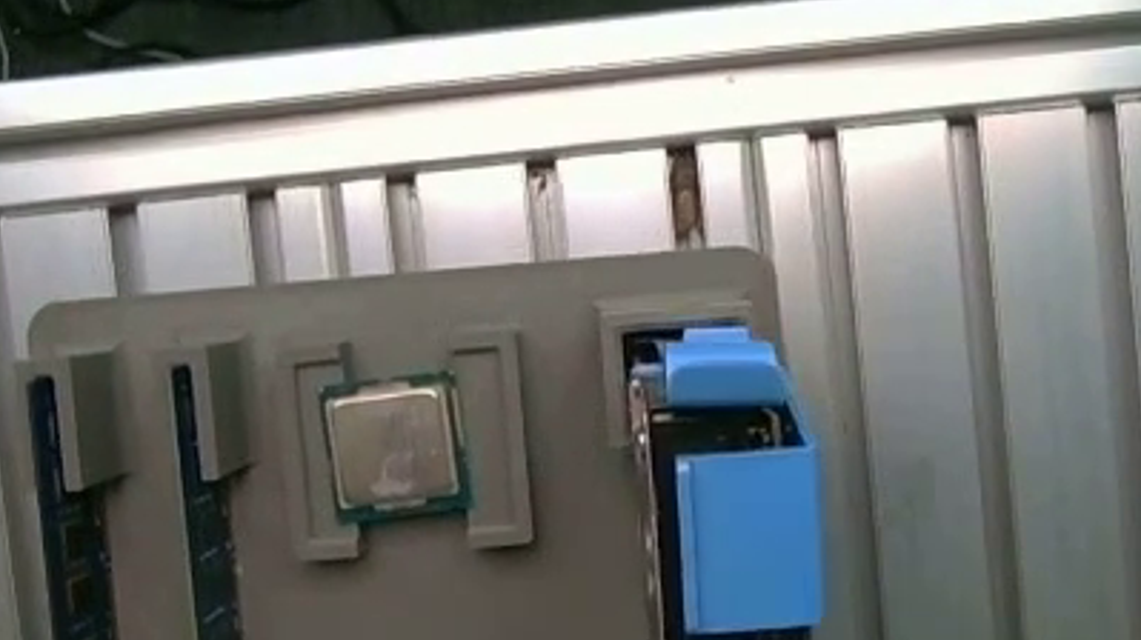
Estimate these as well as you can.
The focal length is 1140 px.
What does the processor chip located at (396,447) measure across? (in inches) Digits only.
1.4
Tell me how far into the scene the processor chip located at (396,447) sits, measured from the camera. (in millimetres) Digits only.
301
